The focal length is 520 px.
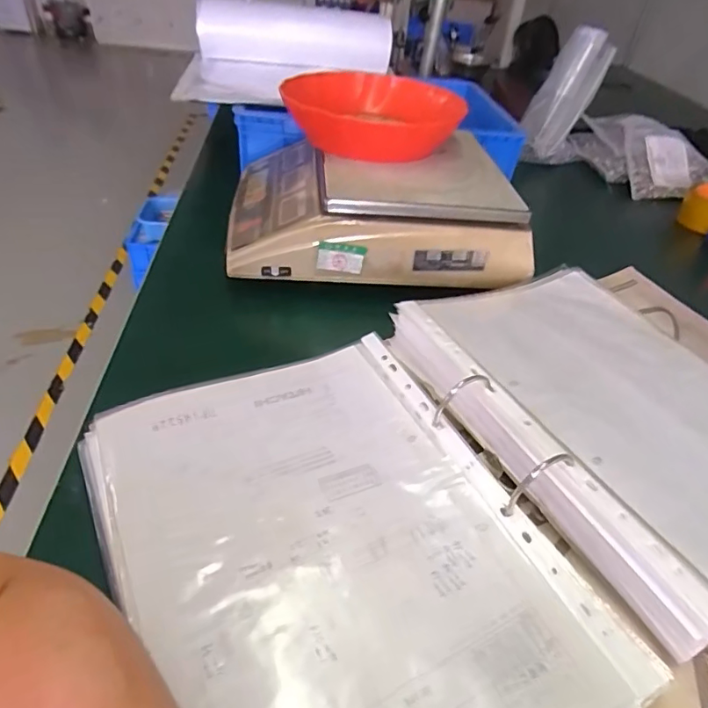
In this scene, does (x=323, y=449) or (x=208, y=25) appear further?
(x=208, y=25)

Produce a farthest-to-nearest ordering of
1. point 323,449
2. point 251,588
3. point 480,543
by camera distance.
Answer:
1. point 323,449
2. point 480,543
3. point 251,588

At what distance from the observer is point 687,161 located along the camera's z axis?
0.815 metres

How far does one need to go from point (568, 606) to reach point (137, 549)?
249 mm

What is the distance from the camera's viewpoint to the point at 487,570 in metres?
0.313

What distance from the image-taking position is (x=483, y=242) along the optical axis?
52.7 cm

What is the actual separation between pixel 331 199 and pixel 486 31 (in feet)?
3.850

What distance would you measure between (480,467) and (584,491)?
68 mm

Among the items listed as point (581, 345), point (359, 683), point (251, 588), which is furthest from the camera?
point (581, 345)

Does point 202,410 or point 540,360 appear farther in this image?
point 540,360

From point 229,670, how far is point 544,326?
1.208 feet

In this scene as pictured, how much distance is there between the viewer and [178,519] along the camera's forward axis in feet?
1.045

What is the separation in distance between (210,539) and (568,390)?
0.282m

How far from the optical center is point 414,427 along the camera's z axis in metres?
0.392

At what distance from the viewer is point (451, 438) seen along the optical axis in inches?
14.96

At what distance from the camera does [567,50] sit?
0.844 m

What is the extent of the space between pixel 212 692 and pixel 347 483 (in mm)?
143

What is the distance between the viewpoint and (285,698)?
252 millimetres

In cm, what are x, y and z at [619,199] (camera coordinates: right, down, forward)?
(44.0, -25.5, 86.4)

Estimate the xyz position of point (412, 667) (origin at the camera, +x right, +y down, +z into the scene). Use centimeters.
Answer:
(3.0, 16.2, 26.9)

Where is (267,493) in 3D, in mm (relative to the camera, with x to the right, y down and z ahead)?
(-57, 91, 342)

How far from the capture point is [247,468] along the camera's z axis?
35.3 centimetres

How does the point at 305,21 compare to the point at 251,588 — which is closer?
the point at 251,588
